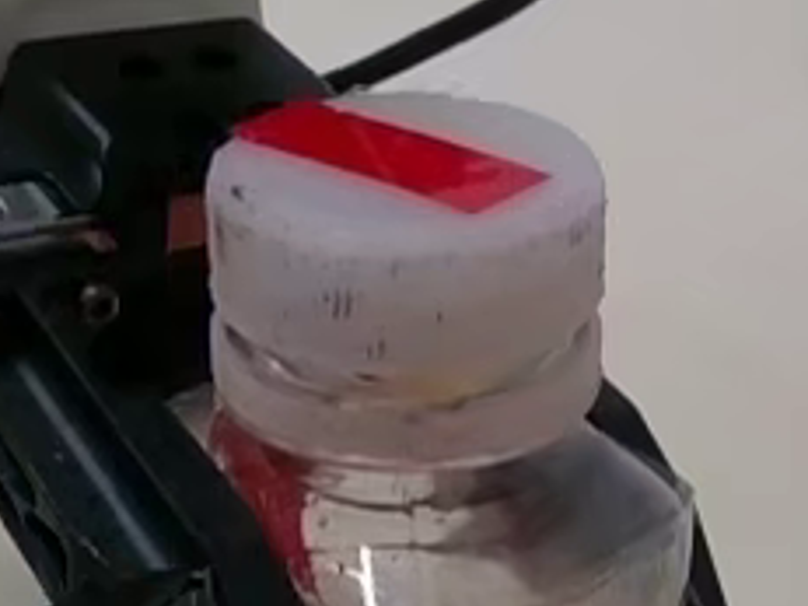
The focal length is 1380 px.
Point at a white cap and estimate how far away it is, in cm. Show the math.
Position in the image: (407, 243)
Endpoints: (215, 280), (603, 280)
Apparent size = 603 - 215 = 388 px
Physical size ≈ 3.6 cm
Depth = focal length · physical size / apparent size = 1380 · 3.6 / 388 = 12.8 cm
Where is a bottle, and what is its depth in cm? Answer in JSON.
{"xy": [487, 558], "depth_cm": 13.2}
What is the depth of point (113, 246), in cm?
16.5
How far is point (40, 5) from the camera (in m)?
0.17
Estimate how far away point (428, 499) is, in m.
0.13
